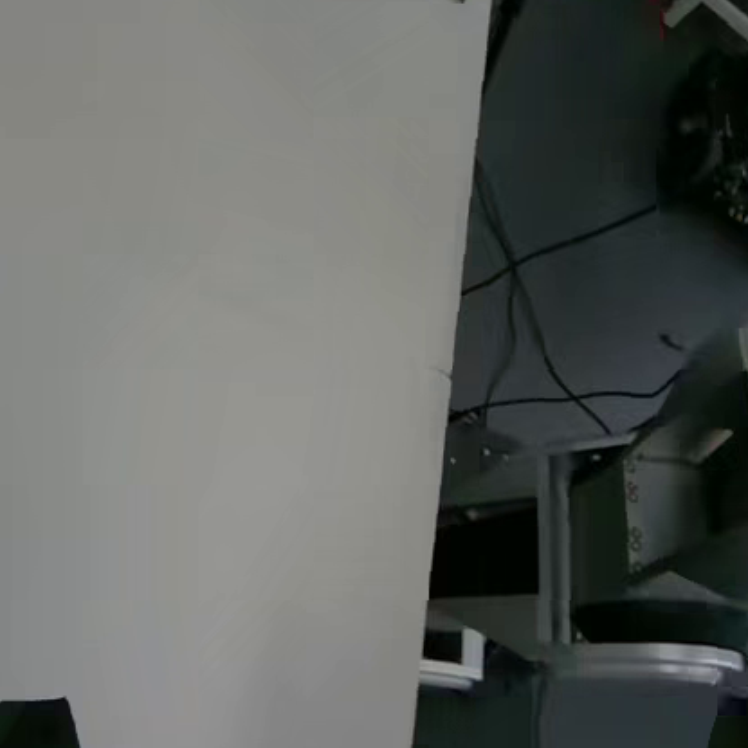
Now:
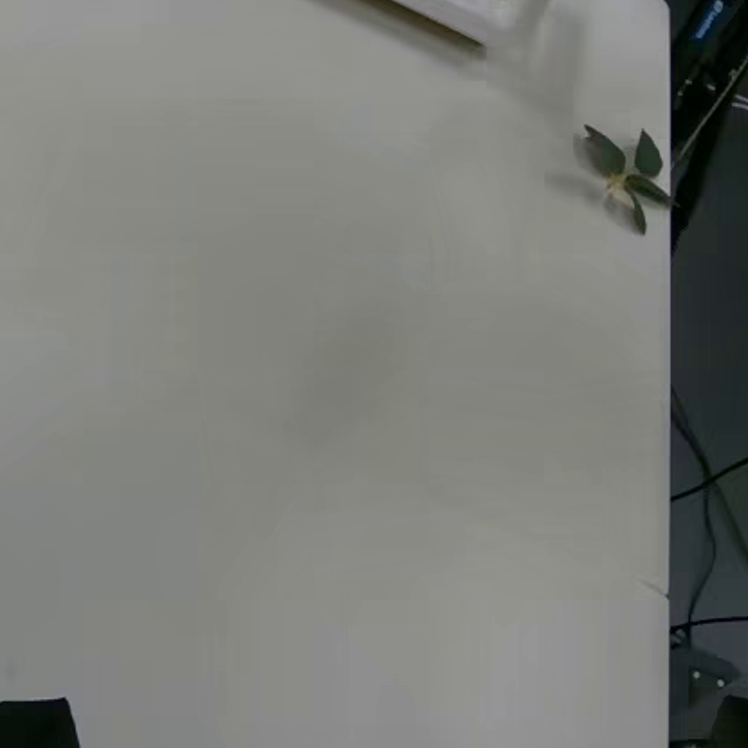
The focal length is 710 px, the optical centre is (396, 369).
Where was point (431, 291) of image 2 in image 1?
[221, 39]
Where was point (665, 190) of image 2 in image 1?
out of view
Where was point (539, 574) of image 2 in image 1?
[326, 347]
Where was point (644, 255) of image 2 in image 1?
[461, 26]
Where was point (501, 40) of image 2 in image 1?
out of view
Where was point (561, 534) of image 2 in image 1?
[351, 309]
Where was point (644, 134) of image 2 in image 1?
out of view
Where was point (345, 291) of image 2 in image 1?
[114, 28]
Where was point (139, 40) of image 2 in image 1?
out of view
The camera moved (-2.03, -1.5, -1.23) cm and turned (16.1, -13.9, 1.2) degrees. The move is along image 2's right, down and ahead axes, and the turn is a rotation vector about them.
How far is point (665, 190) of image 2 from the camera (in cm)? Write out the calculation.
Match in image 1: out of view, so can't triangulate
Estimated depth: about 63.0 cm
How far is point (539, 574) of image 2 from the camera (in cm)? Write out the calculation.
Match in image 1: (326, 347)
Lens distortion: small
With the camera's turn undone = (326, 347) rotated by (-16.1, 13.9, -1.2) degrees = (503, 551)
Parallax in x = 503 - 539 = -36 px
Pixels from centre = 503 - 396 = 107 px
Depth = (focal length * move right - pixels from centre * move ahead) / parallax = (710 * (-2.03) - 107 * (-1.23)) / (-36) = (-1441.3 - (-131.61)) / (-36) = -1309.69 / (-36) = 36.4 cm
